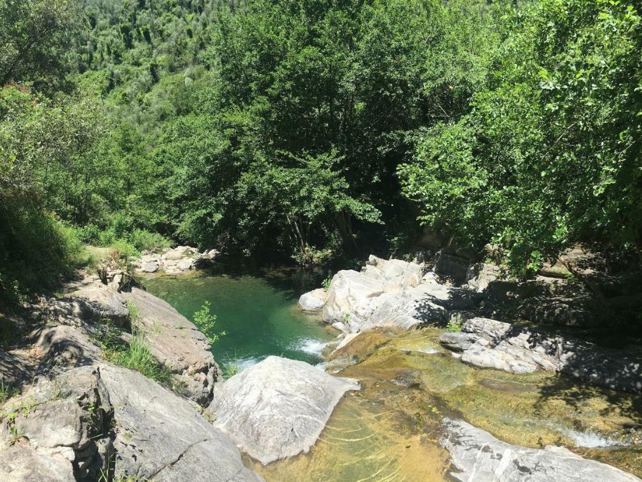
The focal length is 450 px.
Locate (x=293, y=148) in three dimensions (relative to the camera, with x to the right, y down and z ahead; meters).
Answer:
(-1.57, -5.21, 25.17)

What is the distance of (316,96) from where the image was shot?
2381 centimetres

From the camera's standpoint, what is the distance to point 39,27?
25388 millimetres

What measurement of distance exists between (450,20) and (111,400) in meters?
26.6

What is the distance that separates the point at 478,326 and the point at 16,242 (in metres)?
12.8

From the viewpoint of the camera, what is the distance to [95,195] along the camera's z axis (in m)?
24.8

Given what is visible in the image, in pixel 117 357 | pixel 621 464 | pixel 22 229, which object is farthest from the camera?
pixel 22 229

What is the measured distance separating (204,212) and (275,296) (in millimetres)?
7234

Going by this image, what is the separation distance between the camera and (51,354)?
846 cm

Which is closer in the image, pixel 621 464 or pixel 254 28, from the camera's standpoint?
pixel 621 464

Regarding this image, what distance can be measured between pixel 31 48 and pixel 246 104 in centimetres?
1338

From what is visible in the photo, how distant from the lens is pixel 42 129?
13329 mm

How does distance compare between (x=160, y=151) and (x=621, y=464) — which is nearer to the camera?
(x=621, y=464)

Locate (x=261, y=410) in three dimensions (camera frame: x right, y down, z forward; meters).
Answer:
(-1.24, 3.51, 9.22)

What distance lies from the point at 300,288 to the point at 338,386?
13.5 metres

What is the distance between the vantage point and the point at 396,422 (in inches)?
369

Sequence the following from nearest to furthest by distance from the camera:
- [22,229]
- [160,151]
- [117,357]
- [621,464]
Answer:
[621,464] → [117,357] → [22,229] → [160,151]

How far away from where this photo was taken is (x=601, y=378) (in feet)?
33.7

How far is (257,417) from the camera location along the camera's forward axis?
29.9 feet

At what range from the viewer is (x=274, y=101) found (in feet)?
80.4

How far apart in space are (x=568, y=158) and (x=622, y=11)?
2.75m

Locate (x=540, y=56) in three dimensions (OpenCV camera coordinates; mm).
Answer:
(6272, -5299, 13098)

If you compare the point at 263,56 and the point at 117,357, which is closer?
the point at 117,357
